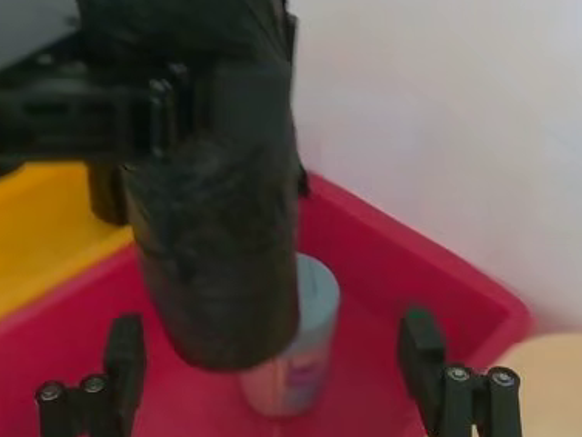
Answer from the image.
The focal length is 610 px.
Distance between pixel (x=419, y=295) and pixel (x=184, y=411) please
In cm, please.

It comes to 14.3 centimetres.

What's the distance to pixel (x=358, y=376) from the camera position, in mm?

Roughly 348 millimetres from the viewpoint.

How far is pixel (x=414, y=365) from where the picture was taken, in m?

Pixel (x=414, y=365) sits about 0.164 metres away.

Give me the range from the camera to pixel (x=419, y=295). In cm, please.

34.3 centimetres, roughly.

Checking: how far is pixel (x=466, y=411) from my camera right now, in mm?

I'd estimate 146 millimetres.

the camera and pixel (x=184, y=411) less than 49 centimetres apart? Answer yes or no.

Yes.

